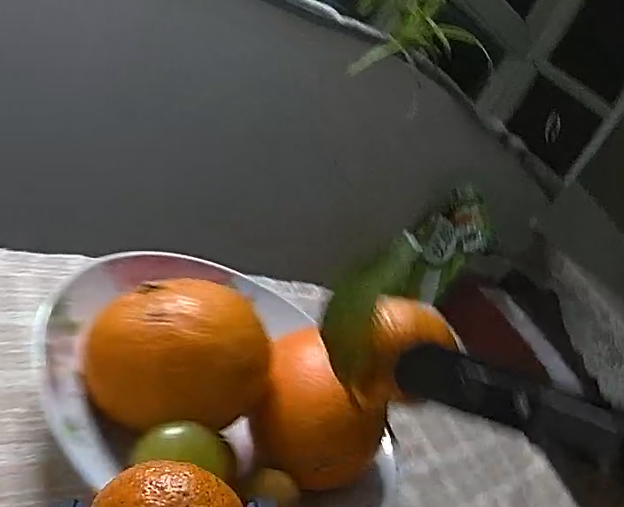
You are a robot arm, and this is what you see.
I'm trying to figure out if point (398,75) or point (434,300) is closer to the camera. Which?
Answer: point (398,75)
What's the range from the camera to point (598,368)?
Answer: 114.5 cm
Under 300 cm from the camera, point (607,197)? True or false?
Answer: true
